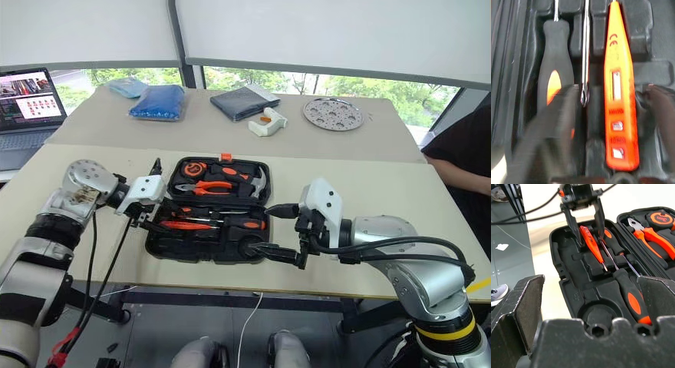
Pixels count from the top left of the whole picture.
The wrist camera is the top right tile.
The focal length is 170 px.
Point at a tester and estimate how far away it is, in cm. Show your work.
Location: (619, 86)
Edge pixels: (618, 2), (622, 170)
Size in pixels = √((622 − 618)² + (170 − 2)²) = 168 px
Real size ≈ 10.9 cm
Depth = focal length × real size / size in pixels = 170 × 10.9 / 168 = 11.0 cm
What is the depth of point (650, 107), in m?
0.102
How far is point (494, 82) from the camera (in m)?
0.103
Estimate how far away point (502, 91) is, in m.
0.102
